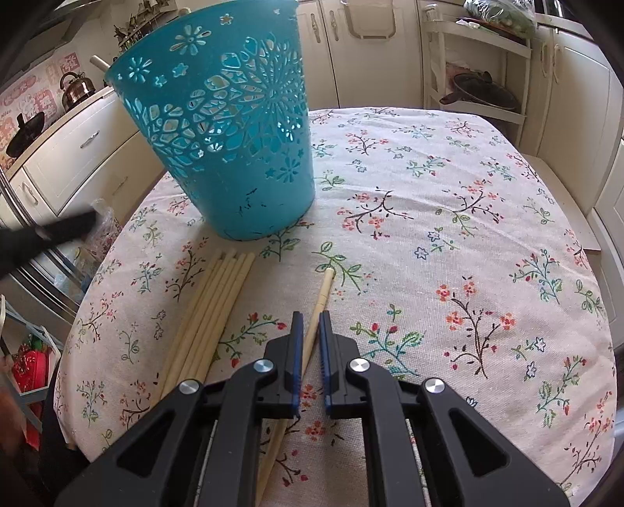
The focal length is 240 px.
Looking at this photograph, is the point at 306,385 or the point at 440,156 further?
the point at 440,156

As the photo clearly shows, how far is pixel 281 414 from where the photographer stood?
6.3 centimetres

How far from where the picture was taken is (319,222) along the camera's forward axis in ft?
0.579

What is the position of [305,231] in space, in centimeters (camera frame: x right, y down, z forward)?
(-0.5, -2.1, 17.4)

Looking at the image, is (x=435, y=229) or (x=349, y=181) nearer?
(x=435, y=229)

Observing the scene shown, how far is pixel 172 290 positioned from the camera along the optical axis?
6.41 inches

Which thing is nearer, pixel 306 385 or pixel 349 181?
pixel 306 385

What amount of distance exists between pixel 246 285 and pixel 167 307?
0.067m

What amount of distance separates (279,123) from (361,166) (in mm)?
113

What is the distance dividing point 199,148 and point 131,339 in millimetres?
148

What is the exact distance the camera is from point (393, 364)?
10.7cm

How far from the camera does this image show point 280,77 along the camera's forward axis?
0.101 metres

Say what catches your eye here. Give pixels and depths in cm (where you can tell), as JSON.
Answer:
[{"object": "kettle", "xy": [76, 90]}, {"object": "basket", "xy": [234, 137], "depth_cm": 11.1}, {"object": "single chopstick", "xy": [322, 293], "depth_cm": 14.0}, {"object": "floral tablecloth", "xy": [468, 234], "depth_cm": 14.4}]

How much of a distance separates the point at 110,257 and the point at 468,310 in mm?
340

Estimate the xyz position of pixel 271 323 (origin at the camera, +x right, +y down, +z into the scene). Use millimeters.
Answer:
(-23, 36, 134)

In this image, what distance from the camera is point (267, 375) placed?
0.071 meters

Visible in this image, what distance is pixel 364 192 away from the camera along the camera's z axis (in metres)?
0.188

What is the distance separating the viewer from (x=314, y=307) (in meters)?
0.135
